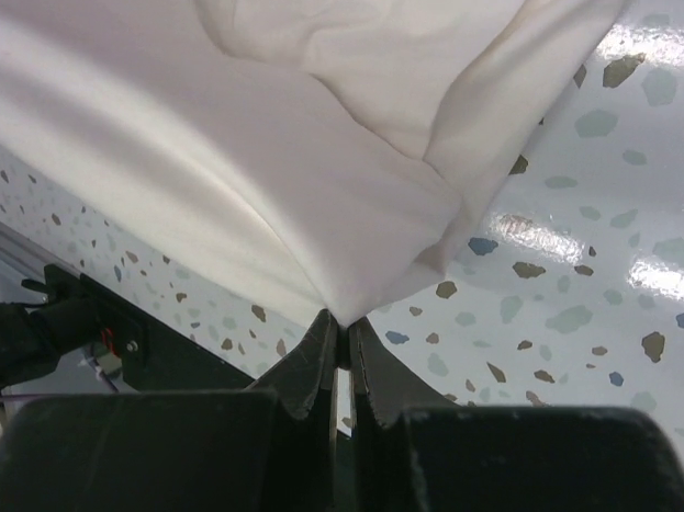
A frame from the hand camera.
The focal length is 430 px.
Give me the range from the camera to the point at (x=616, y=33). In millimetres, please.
215 millimetres.
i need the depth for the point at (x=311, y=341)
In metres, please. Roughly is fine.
0.11 metres.
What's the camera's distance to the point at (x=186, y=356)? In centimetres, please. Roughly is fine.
49 centimetres.
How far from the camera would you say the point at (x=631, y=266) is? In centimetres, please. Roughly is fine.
24 centimetres.
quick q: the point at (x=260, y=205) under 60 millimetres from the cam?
Nope.
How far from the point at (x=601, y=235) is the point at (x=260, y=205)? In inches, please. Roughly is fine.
8 inches.
